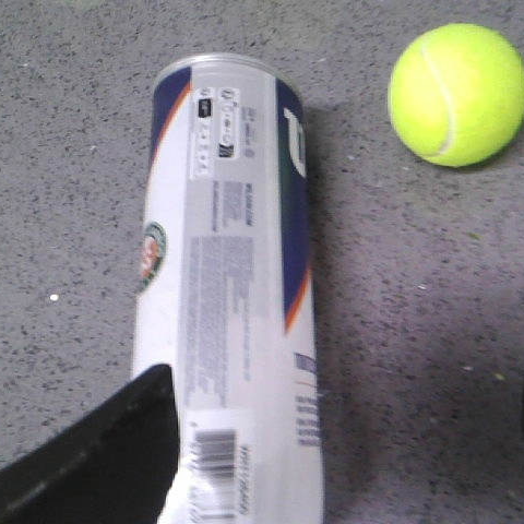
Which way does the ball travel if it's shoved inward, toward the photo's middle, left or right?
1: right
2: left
2
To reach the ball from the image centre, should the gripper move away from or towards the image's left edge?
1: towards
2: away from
2
